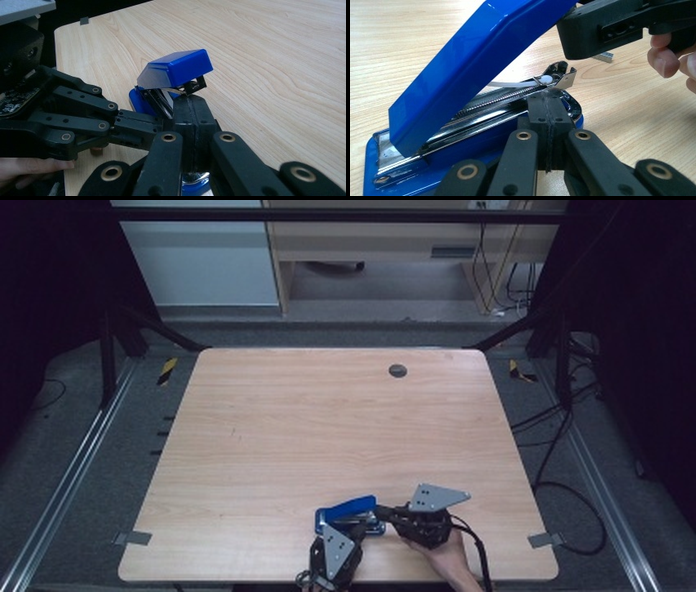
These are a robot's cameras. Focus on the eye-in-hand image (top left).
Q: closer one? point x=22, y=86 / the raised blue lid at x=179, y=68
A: It's the raised blue lid at x=179, y=68.
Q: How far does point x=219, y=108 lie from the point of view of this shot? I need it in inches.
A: About 7.4 inches from the camera.
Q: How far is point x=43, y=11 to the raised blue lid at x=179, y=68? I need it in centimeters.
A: Just about 9.2 centimeters.
